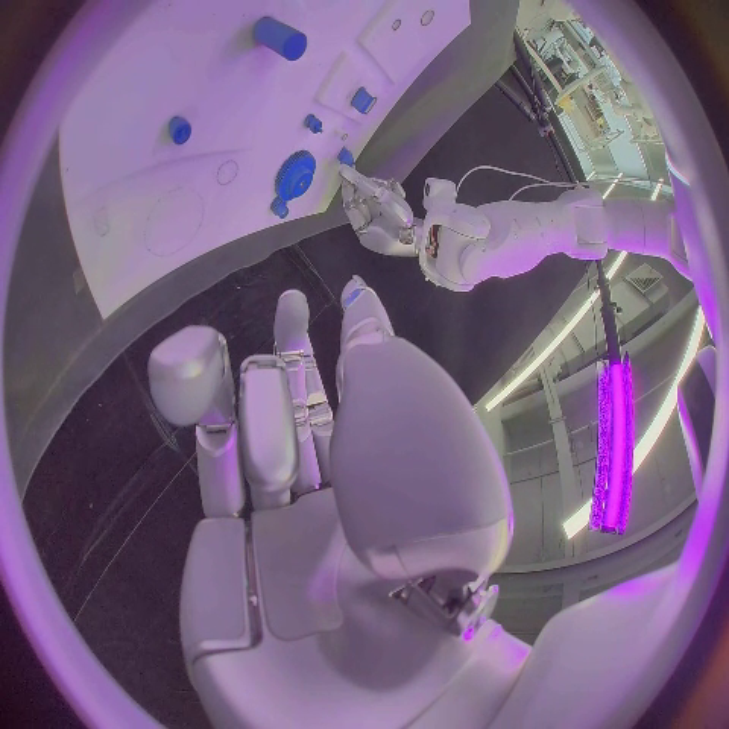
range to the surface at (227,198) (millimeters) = 164
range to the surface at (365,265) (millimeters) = 965
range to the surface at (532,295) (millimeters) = 902
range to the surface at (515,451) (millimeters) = 2178
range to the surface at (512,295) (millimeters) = 924
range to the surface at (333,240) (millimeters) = 934
